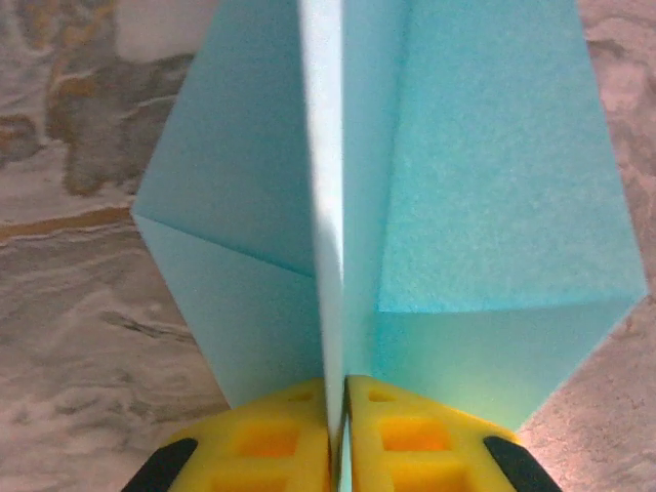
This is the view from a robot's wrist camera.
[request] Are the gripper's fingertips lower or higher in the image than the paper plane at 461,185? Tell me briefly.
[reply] The gripper's fingertips are lower in the image.
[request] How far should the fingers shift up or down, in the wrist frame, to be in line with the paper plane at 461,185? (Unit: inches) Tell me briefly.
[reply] Around 1.8 inches up, I think.
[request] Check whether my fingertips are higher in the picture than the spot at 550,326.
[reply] No.
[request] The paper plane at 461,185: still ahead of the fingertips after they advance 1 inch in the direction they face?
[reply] No.
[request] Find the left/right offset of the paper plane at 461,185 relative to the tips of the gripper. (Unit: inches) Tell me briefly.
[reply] Roughly 1.0 inches to the right for the paper plane at 461,185.
